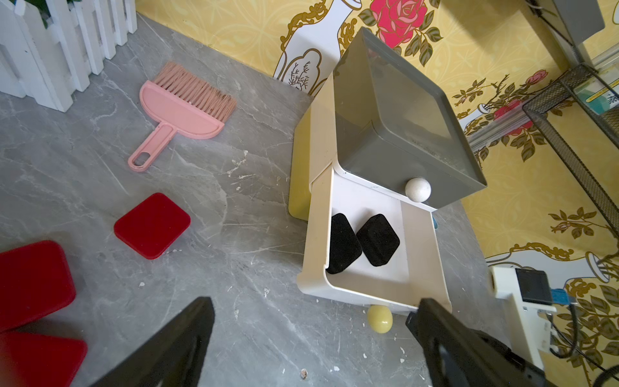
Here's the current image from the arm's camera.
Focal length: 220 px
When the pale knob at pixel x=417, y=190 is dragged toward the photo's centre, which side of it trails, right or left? Right.
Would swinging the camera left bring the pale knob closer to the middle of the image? No.
